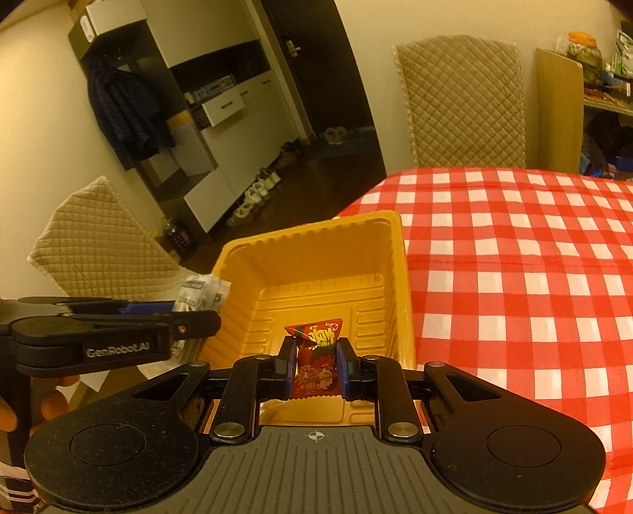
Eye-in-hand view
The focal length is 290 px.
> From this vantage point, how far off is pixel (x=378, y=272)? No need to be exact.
34 centimetres
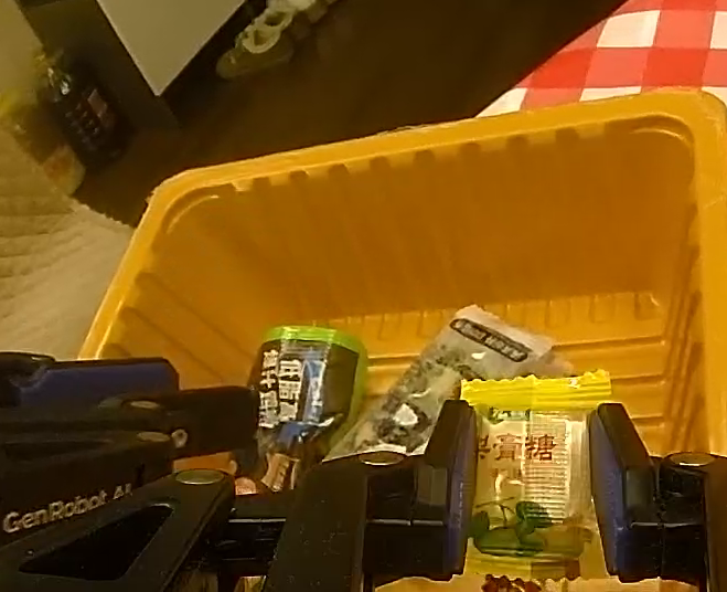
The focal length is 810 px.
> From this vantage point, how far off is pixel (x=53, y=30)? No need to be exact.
195 centimetres
